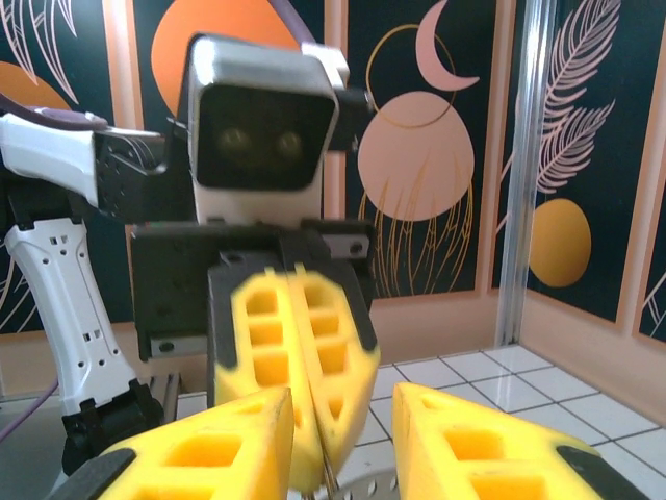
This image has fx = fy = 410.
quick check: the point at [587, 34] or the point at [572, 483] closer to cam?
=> the point at [572, 483]
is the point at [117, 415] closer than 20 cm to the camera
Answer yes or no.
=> no
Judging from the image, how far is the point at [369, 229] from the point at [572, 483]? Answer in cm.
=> 13.9 cm
